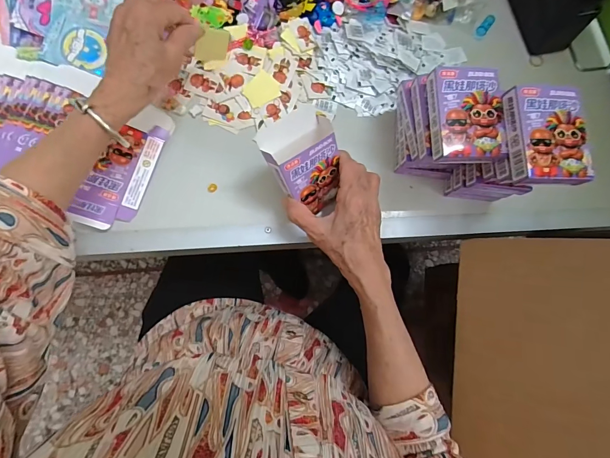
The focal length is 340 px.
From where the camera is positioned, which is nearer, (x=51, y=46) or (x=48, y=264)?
(x=48, y=264)

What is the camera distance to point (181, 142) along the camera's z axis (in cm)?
41.2

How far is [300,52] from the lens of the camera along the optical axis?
0.443 metres

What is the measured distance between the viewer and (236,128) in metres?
0.426

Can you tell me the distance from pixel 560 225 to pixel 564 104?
0.212 meters

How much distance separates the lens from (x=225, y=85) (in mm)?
425

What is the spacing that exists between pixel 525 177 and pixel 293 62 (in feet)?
0.963

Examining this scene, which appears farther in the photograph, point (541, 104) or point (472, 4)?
point (472, 4)

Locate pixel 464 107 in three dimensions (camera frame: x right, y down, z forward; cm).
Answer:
(15.3, -11.7, 33.2)

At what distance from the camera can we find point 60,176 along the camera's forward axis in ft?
0.934

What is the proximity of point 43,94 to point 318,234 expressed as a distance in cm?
33.9

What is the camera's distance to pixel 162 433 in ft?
0.704

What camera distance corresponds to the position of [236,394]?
10.37 inches

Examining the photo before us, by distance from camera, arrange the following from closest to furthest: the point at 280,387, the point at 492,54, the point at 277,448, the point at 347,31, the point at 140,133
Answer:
the point at 277,448 → the point at 280,387 → the point at 140,133 → the point at 347,31 → the point at 492,54

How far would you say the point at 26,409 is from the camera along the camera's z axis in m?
0.260

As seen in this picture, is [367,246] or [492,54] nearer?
[367,246]

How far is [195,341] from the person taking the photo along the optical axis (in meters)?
0.401

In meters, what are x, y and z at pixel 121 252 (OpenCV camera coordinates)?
(-0.206, 0.027, 0.384)

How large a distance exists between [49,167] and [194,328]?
233 millimetres

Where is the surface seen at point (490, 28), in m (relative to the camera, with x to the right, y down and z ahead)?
(0.263, -0.284, 0.490)

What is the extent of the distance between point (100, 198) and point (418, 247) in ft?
3.085

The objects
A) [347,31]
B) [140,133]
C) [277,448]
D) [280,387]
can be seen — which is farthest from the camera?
[347,31]

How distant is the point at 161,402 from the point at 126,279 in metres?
0.854
